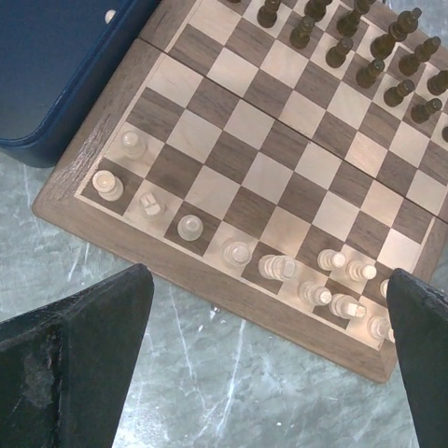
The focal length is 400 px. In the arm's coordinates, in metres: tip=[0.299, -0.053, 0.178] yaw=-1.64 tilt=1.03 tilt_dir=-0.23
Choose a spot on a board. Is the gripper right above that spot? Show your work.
Board: pixel (320, 163)
Spot straight below the gripper: (223, 274)
Offset right in the picture ≈ 0.073 m
Offset up in the picture ≈ 0.086 m
Picture right, in the arm's axes = (cos(yaw), sin(yaw)) = (cos(-1.64), sin(-1.64)) = (-0.069, -0.998)
Picture up, in the arm's axes = (-sin(yaw), cos(yaw)) = (0.998, -0.069)
Move = offset right × picture right + offset up × picture up = 0.073 × (-0.069, -0.998) + 0.086 × (0.998, -0.069) = (0.081, -0.079) m
New position = tip + move = (0.299, -0.053) + (0.081, -0.079) = (0.380, -0.132) m
Length of the move = √(0.081² + (-0.079)²) = 0.113 m
Lined up (within 0.02 m)? 0.113 ≥ 0.02, so no
